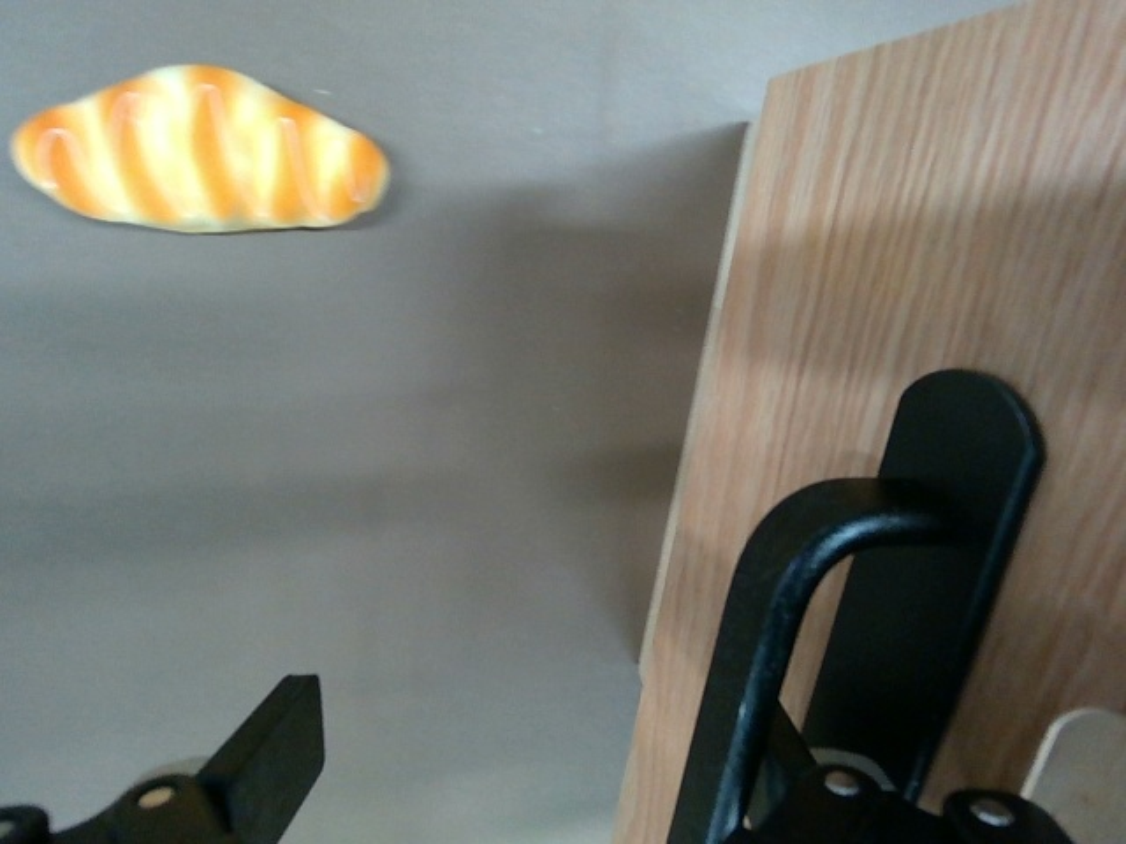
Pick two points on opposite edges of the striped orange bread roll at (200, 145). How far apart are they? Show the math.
Physical span ≈ 6.3 cm
Opposite edges: (200, 65), (200, 232)
Apparent span = 232 - 65 = 167 px
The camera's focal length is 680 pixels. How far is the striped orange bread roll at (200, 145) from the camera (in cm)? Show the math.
Distance = focal length × physical span / apparent span = 680 × 6.3 / 167 = 25.7 cm
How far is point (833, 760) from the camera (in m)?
0.153
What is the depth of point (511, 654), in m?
0.417
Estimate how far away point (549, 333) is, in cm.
35.5
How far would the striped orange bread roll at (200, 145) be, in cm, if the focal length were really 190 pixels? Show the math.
Distance = focal length × physical span / apparent span = 190 × 6.3 / 167 = 7.2 cm
